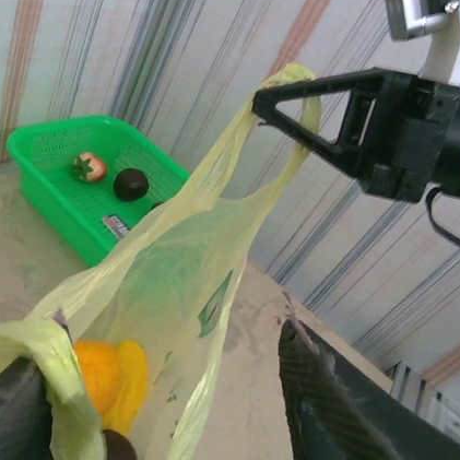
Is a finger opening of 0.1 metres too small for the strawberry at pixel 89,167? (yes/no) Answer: no
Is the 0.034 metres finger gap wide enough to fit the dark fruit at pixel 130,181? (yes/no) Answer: no
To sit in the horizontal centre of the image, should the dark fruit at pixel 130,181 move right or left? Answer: right
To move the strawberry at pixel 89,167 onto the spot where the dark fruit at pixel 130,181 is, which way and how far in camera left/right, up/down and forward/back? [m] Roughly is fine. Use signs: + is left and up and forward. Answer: -0.07, -0.03, 0.00
